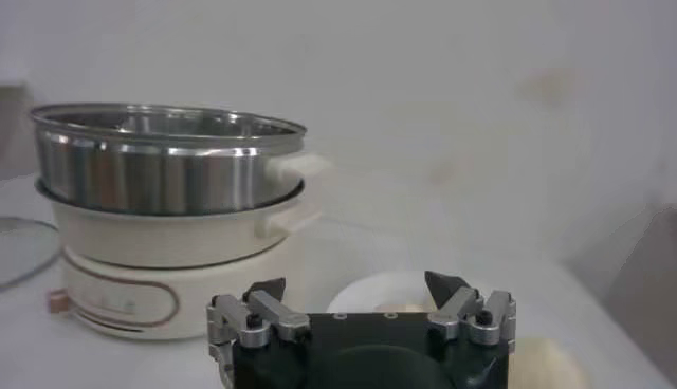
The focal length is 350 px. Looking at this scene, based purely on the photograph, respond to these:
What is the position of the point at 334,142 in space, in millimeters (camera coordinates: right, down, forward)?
(-13, -121, 717)

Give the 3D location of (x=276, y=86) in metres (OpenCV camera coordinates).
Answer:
(-0.135, -0.240, 0.726)

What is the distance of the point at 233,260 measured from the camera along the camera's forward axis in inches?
14.66

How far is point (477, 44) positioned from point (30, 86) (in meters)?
1.03

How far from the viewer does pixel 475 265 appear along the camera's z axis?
2.079 feet

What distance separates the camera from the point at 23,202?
0.67 m

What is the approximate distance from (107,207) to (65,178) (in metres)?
0.05

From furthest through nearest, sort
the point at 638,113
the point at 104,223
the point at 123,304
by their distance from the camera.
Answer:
the point at 638,113
the point at 123,304
the point at 104,223

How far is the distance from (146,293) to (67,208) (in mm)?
106

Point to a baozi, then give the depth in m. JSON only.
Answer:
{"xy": [546, 365], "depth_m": 0.348}

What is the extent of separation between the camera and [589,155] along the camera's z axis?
0.63 m

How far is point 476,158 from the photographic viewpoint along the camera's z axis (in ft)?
2.20

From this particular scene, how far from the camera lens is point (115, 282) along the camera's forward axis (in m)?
0.34

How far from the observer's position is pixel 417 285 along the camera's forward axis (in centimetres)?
50.3

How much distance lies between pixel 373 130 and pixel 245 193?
404 mm

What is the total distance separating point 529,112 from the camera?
634mm

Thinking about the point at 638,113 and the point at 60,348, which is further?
the point at 638,113
